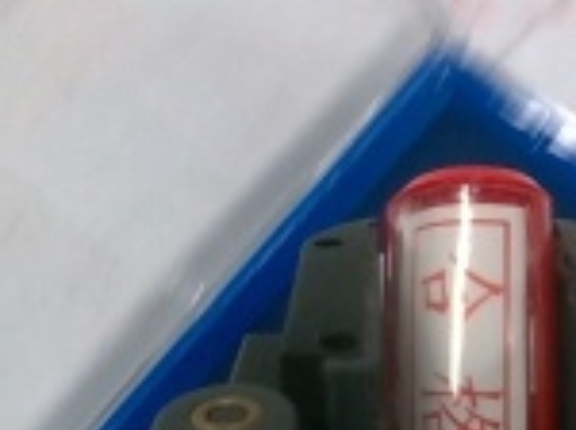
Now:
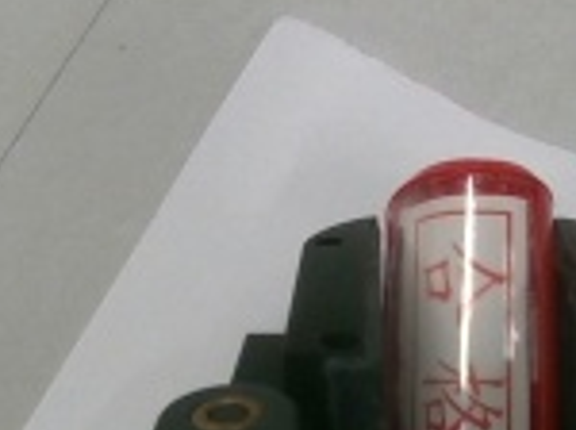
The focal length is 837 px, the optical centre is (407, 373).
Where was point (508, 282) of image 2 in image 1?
moved
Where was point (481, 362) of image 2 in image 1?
moved
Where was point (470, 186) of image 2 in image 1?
moved
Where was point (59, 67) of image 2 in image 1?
out of view
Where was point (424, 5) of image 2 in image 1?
out of view
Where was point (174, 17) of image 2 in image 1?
out of view
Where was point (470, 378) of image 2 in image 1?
moved
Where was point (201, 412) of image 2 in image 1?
on the gripper
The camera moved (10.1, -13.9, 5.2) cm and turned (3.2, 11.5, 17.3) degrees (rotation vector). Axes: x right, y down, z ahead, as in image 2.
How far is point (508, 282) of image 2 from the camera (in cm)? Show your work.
In image 1: it moved, so can't triangulate
Estimated depth ≈ 10.5 cm
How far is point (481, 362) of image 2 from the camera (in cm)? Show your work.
In image 1: it moved, so can't triangulate
Estimated depth ≈ 10.3 cm
